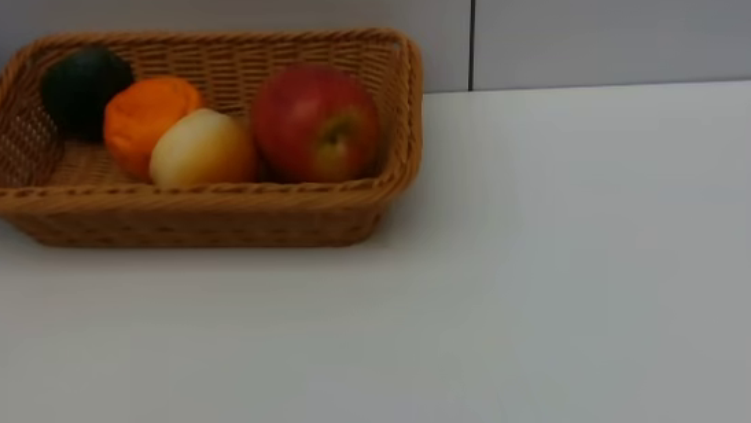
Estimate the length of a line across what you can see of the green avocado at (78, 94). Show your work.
Physical size ≈ 7.1 cm
Opposite edges: (59, 132), (104, 47)
Apparent size = √((104 - 59)² + (132 - 47)²) = 96 px
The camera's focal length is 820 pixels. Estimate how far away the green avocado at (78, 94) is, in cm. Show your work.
Depth = focal length · physical size / apparent size = 820 · 7.1 / 96 = 60.6 cm
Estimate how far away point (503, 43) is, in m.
0.65
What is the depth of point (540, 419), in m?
0.46
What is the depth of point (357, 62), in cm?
61.7
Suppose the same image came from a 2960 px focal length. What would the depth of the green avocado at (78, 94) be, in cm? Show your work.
Depth = focal length · physical size / apparent size = 2960 · 7.1 / 96 = 218.9 cm
